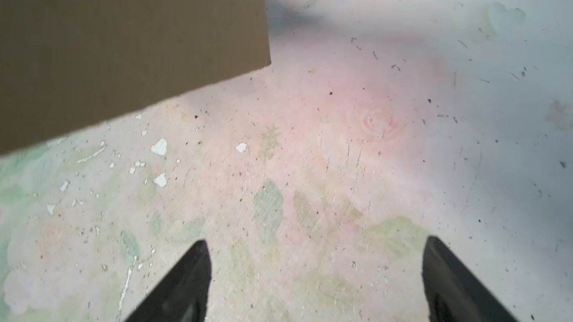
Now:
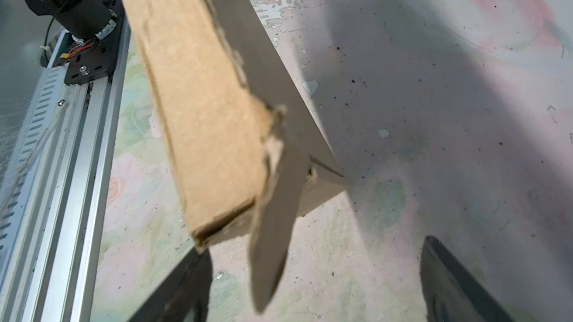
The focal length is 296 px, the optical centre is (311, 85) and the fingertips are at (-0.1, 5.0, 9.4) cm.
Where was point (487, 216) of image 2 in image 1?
[344, 162]
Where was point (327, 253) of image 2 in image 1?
[239, 293]
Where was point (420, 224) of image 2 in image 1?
[301, 205]
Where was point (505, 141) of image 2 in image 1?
[333, 89]
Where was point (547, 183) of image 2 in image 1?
[372, 103]
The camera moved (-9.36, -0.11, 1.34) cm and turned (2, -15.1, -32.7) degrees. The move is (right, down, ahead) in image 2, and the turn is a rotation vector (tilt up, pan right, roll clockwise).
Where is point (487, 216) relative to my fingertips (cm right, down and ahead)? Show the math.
Match in image 1: (344, 162)
Lens distortion: small
With the camera's turn undone = (344, 162) rotated by (-2, 15.1, 32.7) degrees = (369, 205)
Shift in x = 369 - 487 = -118 px
Pixels from centre = 369 - 311 = 58 px
Depth = (focal length * move right - pixels from centre * move ahead) / shift = (296 * (-9.36) - 58 * 1.34) / (-118) = (-2770.56 - 77.72) / (-118) = -2848.28 / (-118) = 24.1 cm
Right of the camera ≈ 14.3 cm
Down from the camera ≈ 10.1 cm
Offset = (right, down, depth) - fingertips = (14.3, 10.1, 24.1) - (-0.1, 5.0, 9.4) = (14.4, 5.1, 14.7) cm
Would closing now pinch that exact spot? no
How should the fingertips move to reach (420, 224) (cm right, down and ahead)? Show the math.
Match in image 1: (301, 205)
Lens distortion: small
With the camera's turn undone = (301, 205) rotated by (-2, 15.1, 32.7) degrees = (308, 213)
Shift in x = 308 - 420 = -112 px
Pixels from centre = 308 - 311 = -3 px
Depth = (focal length * move right - pixels from centre * move ahead) / shift = (296 * (-9.36) - (-3) * 1.34) / (-112) = (-2770.56 - (-4.02)) / (-112) = -2766.54 / (-112) = 24.7 cm
Right of the camera ≈ 9.1 cm
Down from the camera ≈ 10.8 cm
Offset = (right, down, depth) - fingertips = (9.1, 10.8, 24.7) - (-0.1, 5.0, 9.4) = (9.2, 5.8, 15.3) cm
Would closing now pinch that exact spot? no
